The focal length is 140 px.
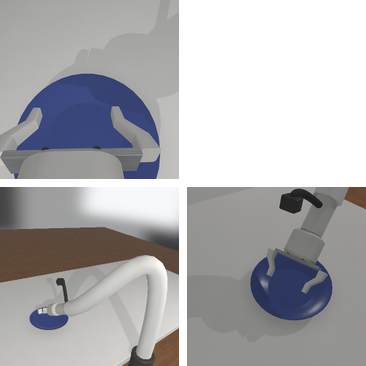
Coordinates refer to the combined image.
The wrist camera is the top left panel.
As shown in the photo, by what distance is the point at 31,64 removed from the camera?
245 mm

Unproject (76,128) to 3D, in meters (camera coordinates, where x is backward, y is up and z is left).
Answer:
(-0.186, -0.053, 0.017)

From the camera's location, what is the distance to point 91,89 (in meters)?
0.196

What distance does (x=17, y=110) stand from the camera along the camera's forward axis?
0.214m

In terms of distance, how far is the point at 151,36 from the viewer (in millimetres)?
233

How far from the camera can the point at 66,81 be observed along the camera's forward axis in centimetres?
19.8

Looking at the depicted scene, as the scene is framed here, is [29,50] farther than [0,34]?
No

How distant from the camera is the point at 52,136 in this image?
187 millimetres

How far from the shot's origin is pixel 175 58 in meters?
0.211

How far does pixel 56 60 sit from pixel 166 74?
174mm

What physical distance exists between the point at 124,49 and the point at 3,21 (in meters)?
0.266

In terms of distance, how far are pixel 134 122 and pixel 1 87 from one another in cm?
22.0

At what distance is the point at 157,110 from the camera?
186 millimetres

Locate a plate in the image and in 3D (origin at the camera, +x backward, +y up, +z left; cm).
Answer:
(90, 120), at (-18.8, -4.1, -0.1)

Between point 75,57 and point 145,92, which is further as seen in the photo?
point 75,57

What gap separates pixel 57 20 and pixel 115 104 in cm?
20.9

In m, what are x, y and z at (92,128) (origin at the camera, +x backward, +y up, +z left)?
(-0.184, -0.052, -0.004)

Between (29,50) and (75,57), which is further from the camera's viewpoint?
(29,50)
